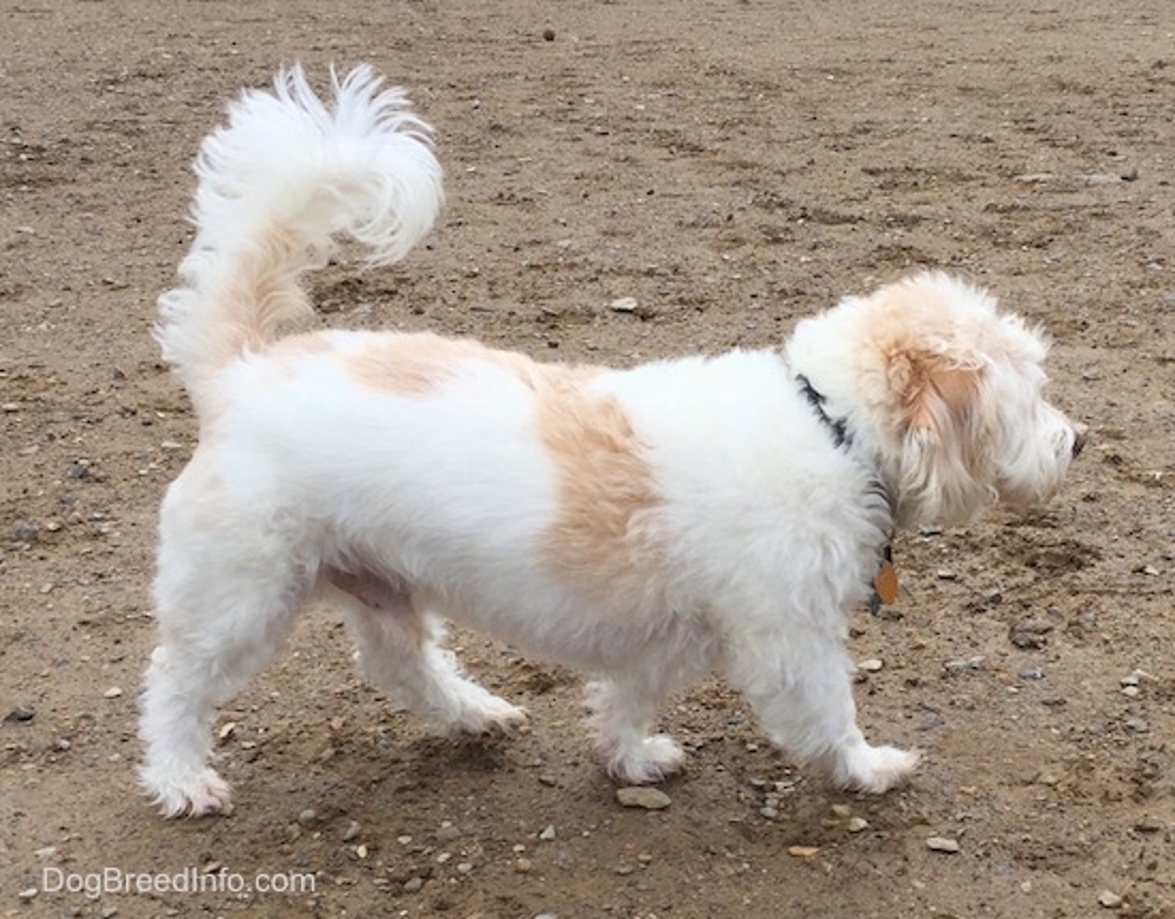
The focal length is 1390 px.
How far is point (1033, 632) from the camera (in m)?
3.793
